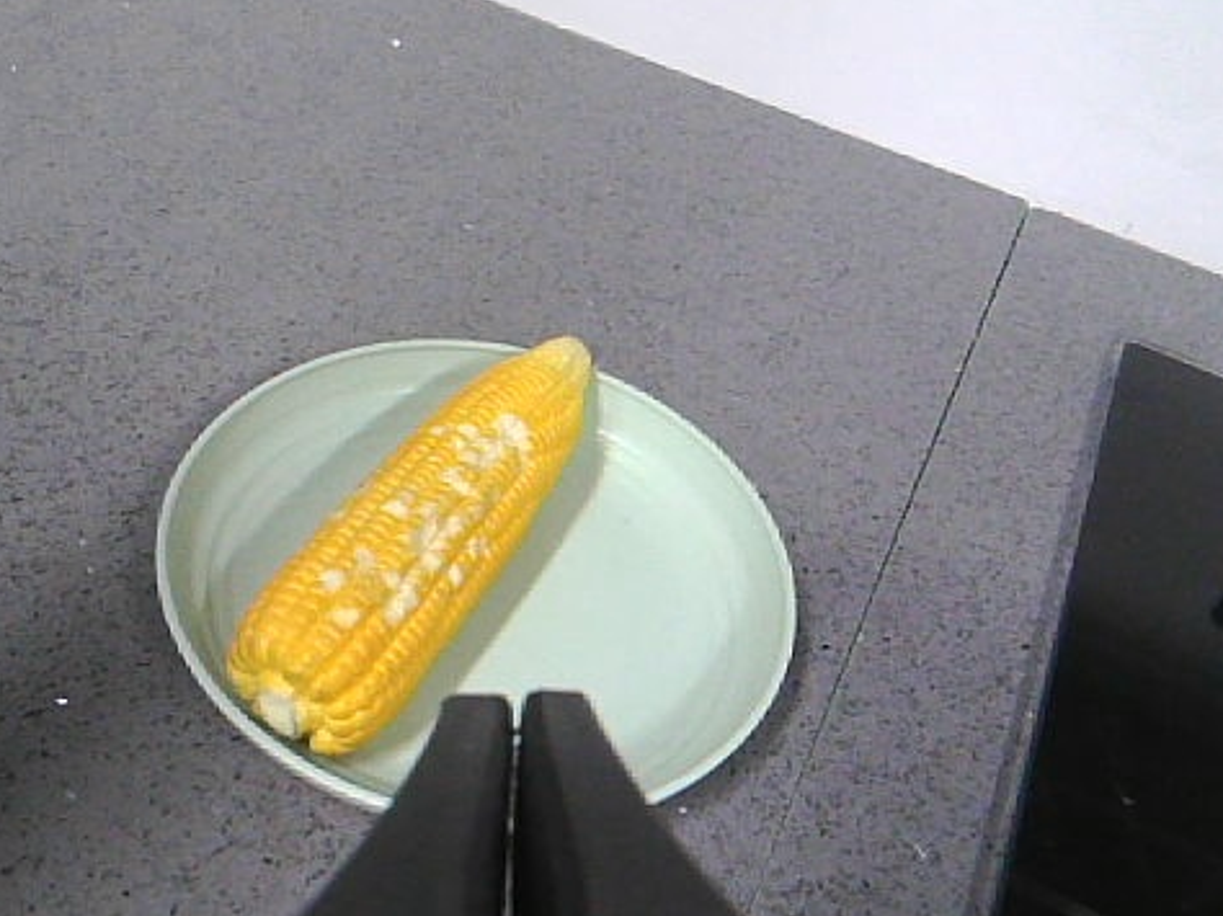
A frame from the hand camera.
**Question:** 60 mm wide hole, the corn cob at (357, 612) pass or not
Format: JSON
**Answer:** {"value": true}

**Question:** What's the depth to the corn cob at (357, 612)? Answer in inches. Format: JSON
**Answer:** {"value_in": 13}

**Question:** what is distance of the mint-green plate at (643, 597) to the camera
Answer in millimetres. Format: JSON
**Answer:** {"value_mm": 422}

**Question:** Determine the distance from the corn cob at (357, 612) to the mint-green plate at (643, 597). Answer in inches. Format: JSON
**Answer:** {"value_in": 5}

